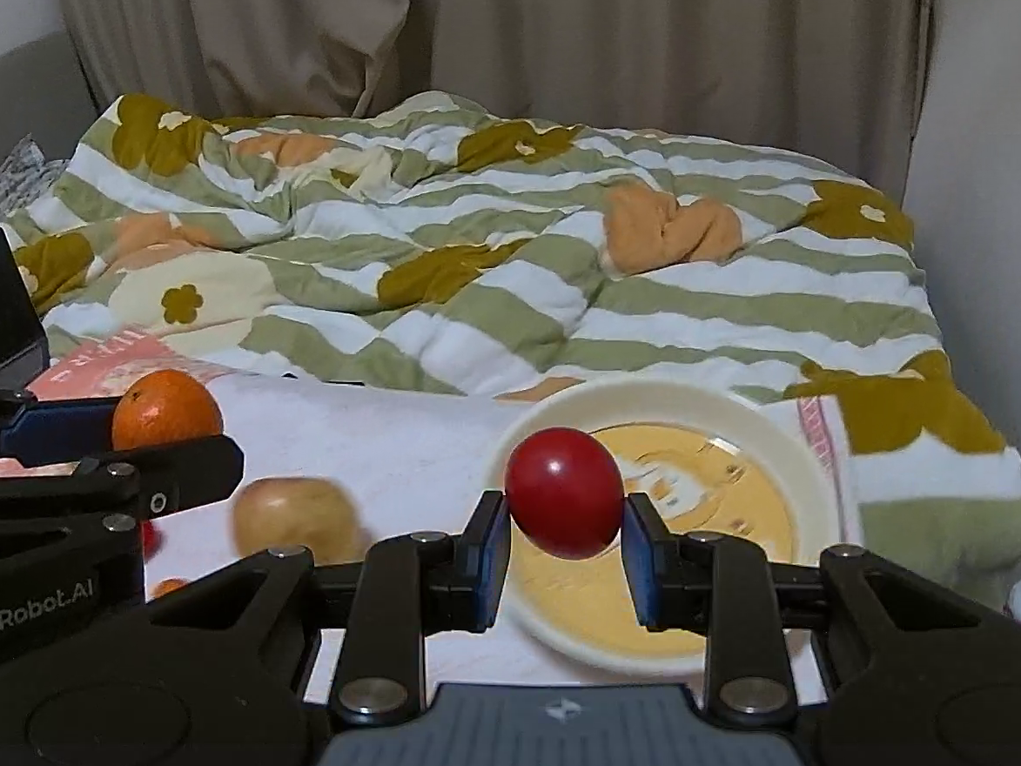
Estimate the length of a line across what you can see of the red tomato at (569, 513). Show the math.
Actual span ≈ 3.0 cm
Endpoints: (548, 428), (581, 560)
Span in pixels = sqrt((581 - 548)^2 + (560 - 428)^2) = 136 px
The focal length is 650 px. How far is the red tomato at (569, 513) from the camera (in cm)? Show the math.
Distance = focal length * actual span / span in pixels = 650 * 3.0 / 136 = 14.3 cm
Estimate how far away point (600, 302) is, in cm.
86.7
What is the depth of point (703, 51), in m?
1.289
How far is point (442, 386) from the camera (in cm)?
70.8
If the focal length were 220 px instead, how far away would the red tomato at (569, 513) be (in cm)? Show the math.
Distance = focal length * actual span / span in pixels = 220 * 3.0 / 136 = 4.9 cm
